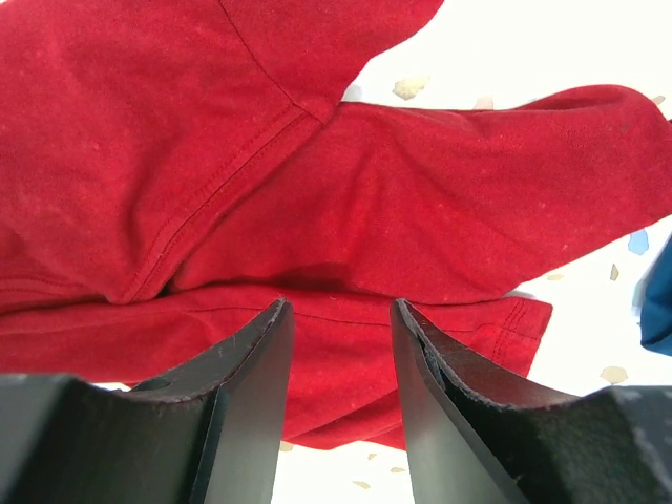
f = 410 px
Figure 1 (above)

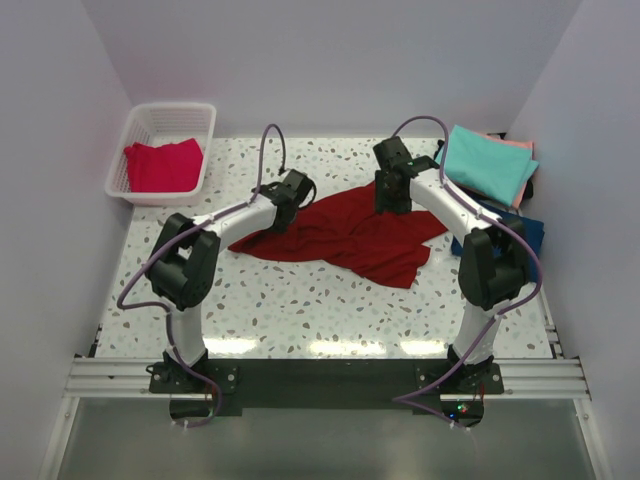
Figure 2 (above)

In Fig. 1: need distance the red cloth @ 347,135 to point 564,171 About 4.3 in.
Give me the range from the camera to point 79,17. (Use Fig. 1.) About 6.5 in.
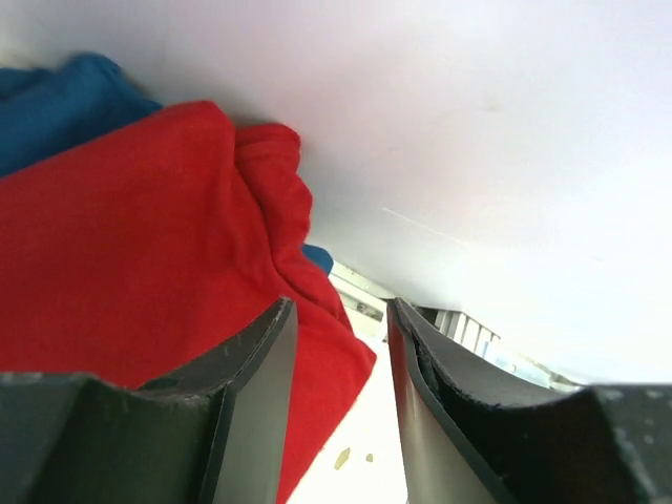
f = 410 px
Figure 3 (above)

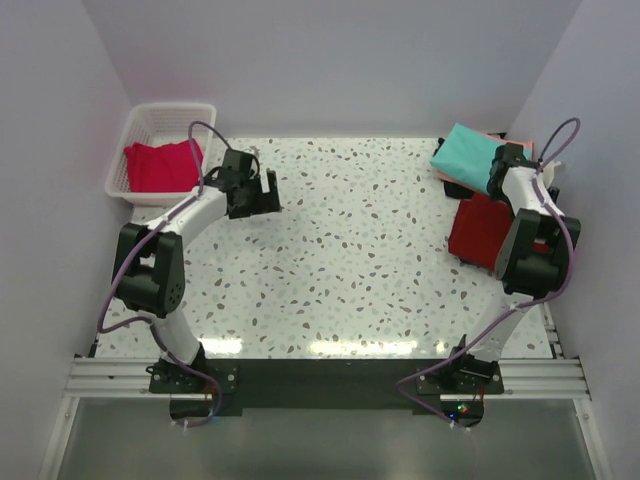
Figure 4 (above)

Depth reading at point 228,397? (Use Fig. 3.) About 2.6 in.
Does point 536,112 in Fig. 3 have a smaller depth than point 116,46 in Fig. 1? Yep.
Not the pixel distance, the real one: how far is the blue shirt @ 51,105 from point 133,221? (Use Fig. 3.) About 2.6 in.
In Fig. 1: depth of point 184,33 About 6.6 in.
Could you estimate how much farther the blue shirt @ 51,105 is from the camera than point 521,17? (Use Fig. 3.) About 2.8 in.
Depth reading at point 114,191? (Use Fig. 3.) About 6.5 in.
